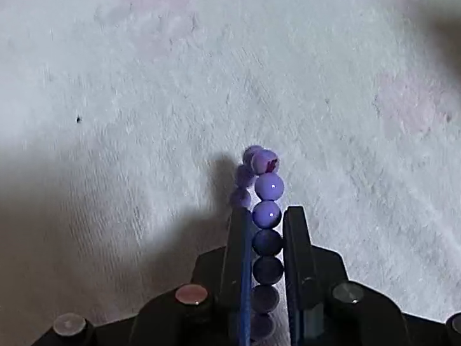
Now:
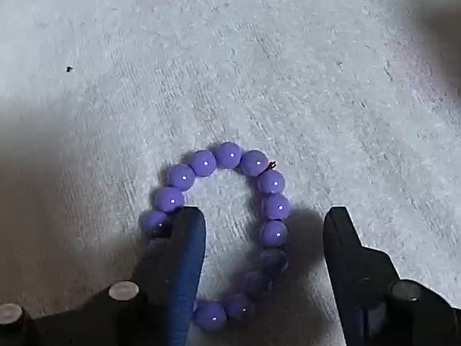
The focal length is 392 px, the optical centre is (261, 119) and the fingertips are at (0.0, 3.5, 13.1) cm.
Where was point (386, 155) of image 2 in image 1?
[373, 187]
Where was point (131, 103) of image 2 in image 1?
[136, 150]
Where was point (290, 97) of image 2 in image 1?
[281, 138]
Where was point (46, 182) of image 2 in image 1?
[62, 221]
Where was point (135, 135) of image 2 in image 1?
[140, 179]
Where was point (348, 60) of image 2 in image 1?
[336, 97]
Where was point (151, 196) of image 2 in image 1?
[154, 234]
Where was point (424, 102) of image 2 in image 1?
[411, 132]
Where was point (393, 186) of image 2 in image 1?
[381, 216]
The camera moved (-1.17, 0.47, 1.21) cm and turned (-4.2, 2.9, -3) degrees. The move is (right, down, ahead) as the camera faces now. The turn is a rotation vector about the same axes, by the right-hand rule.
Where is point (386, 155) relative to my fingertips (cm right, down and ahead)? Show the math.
Match in image 1: (373, 187)
Lens distortion: small
Corrected for the turn = (373, 187) rotated by (4.2, -2.9, 3) degrees = (348, 162)
Disparity in x = 348 - 386 = -38 px
Pixels from centre = 348 - 261 = 87 px
Depth = (focal length · move right - pixels from centre · move ahead) / disparity = (392 · (-1.17) - 87 · 1.21) / (-38) = (-458.64 - 105.27) / (-38) = -563.91 / (-38) = 14.8 cm
Right of the camera ≈ 4.9 cm
Down from the camera ≈ 1.4 cm
From the fingertips = (right, down, depth) - fingertips = (4.9, 1.4, 14.8) - (0.0, 3.5, 13.1) = (4.9, -2.1, 1.7) cm
Between the fingers? no
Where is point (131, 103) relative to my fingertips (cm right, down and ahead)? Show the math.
Match in image 1: (136, 150)
Lens distortion: small
Corrected for the turn = (136, 150) rotated by (4.2, -2.9, 3) degrees = (113, 114)
Disparity in x = 113 - 131 = -18 px
Pixels from centre = 113 - 261 = -148 px
Depth = (focal length · move right - pixels from centre · move ahead) / disparity = (392 · (-1.17) - (-148) · 1.21) / (-18) = (-458.64 - (-179.08)) / (-18) = -279.56 / (-18) = 15.5 cm
Right of the camera = (x - centre x) · depth / focal length = (131 - 261) · 15.5 / 392 = -5.1 cm
Down from the camera = (y - centre y) · depth / focal length = (103 - 119) · 15.5 / 392 = -0.6 cm
From the fingertips = (right, down, depth) - fingertips = (-5.1, -0.6, 15.5) - (0.0, 3.5, 13.1) = (-5.1, -4.1, 2.4) cm
Between the fingers? no
